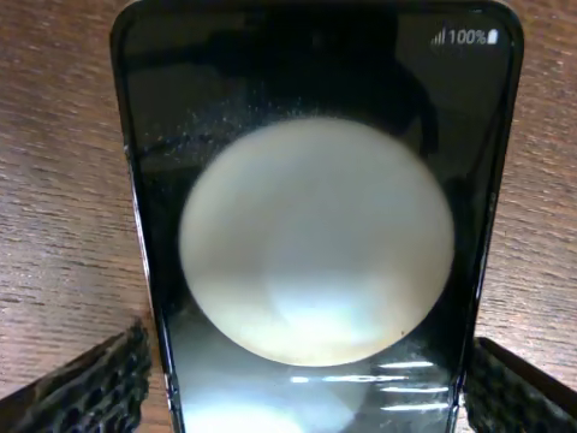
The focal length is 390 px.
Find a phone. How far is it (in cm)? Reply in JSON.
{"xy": [313, 229], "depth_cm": 8.0}
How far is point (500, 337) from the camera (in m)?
0.102
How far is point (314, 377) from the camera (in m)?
0.094
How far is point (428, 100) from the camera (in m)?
0.076
